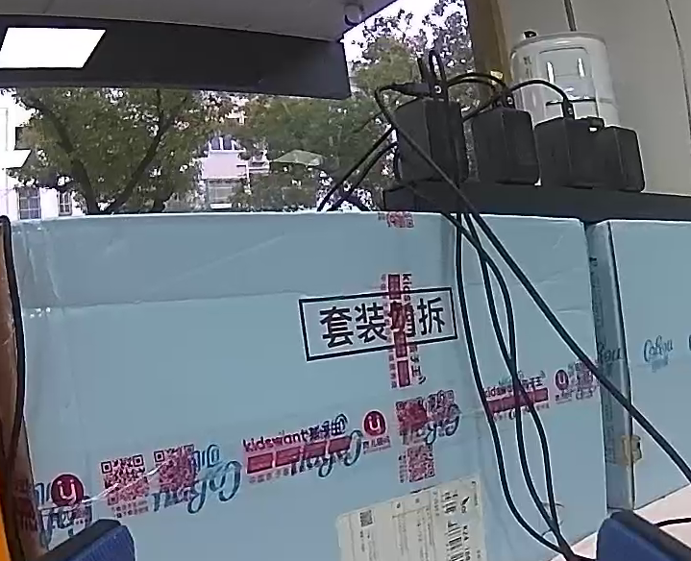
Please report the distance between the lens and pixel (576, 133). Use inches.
25.9 in
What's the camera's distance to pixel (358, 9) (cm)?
400.1 cm
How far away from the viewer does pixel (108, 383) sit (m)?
0.352 m
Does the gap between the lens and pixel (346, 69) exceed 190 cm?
yep
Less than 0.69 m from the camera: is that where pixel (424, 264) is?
yep
